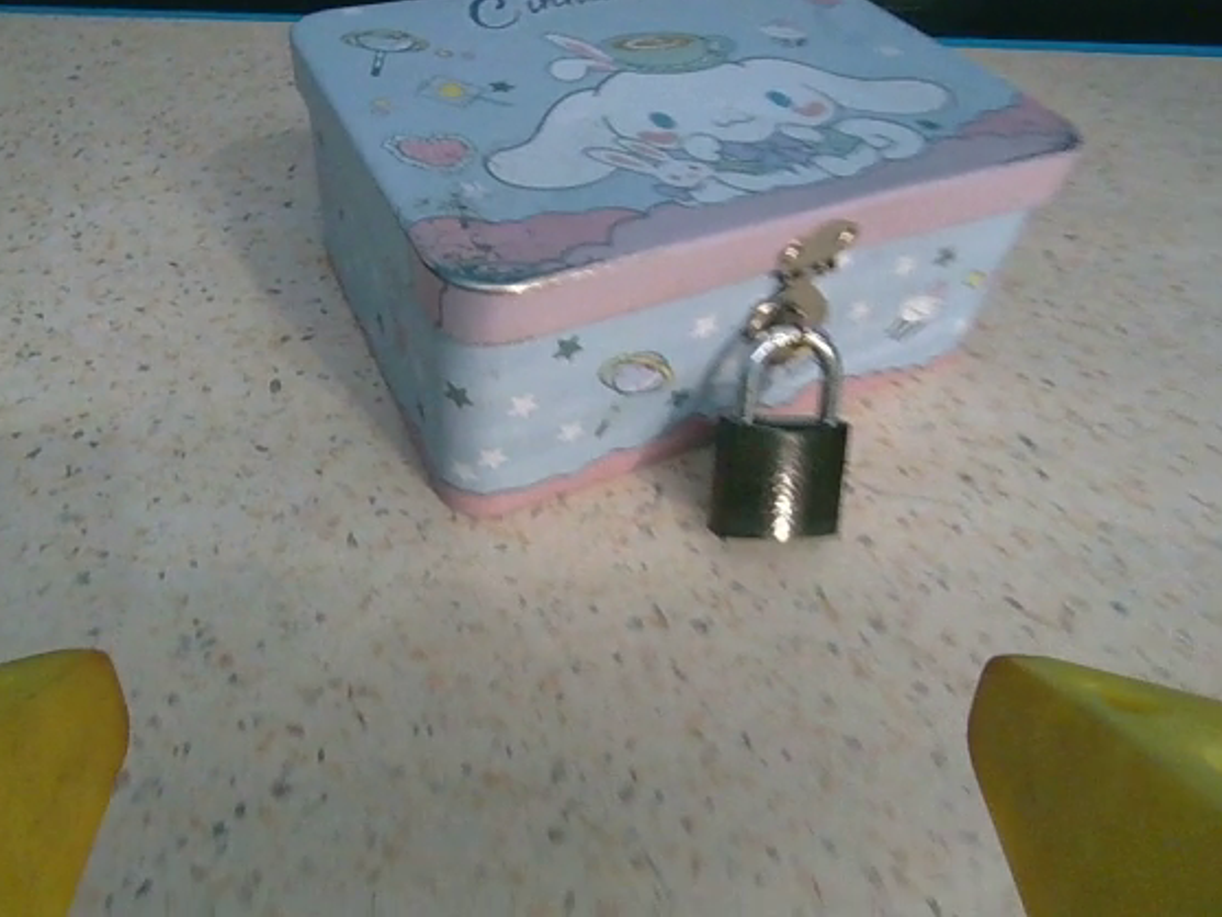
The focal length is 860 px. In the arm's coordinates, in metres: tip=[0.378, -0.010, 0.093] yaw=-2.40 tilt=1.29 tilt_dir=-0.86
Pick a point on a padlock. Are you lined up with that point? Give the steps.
Padlock: pixel (777, 463)
Going straight down, the gripper lands: below the image
Offset right in the image ≈ 0.058 m
Offset up in the image ≈ 0.089 m
Image right, in the arm's axes = (cos(yaw), sin(yaw)) = (cos(-2.40), sin(-2.40)) = (-0.737, -0.675)
Image up, in the arm's axes = (-sin(yaw), cos(yaw)) = (0.675, -0.737)
Move = offset right · image right + offset up · image up = 0.058 · (-0.737, -0.675) + 0.089 · (0.675, -0.737) = (0.017, -0.105) m
Goal = tip + move = (0.378, -0.010) + (0.017, -0.105) = (0.395, -0.115) m
Distance to move = √(0.017² + (-0.105)²) = 0.106 m
Lined up (within 0.02 m)? 0.106 ≥ 0.02, so no
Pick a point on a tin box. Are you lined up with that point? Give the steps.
Tin box: pixel (663, 152)
Going straight down, the gripper lands: below the image
Offset right in the image ≈ 0.028 m
Offset up in the image ≈ 0.134 m
Image right, in the arm's axes = (cos(yaw), sin(yaw)) = (cos(-2.40), sin(-2.40)) = (-0.737, -0.675)
Image up, in the arm's axes = (-sin(yaw), cos(yaw)) = (0.675, -0.737)
Move = offset right · image right + offset up · image up = 0.028 · (-0.737, -0.675) + 0.134 · (0.675, -0.737) = (0.070, -0.118) m
Goal = tip + move = (0.378, -0.010) + (0.070, -0.118) = (0.448, -0.128) m
Distance to move = √(0.070² + (-0.118)²) = 0.137 m
Lined up (within 0.02 m)? 0.137 ≥ 0.02, so no
